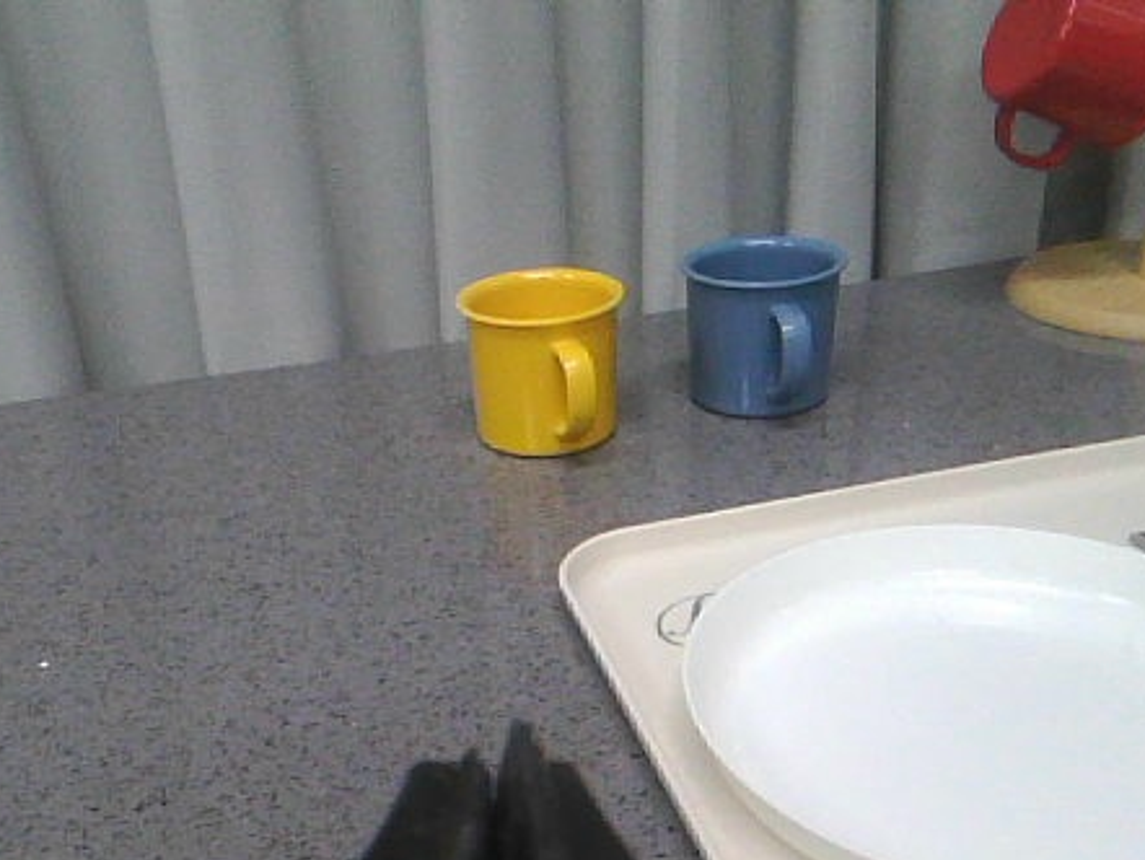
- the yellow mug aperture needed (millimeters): 66
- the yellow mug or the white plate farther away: yellow mug
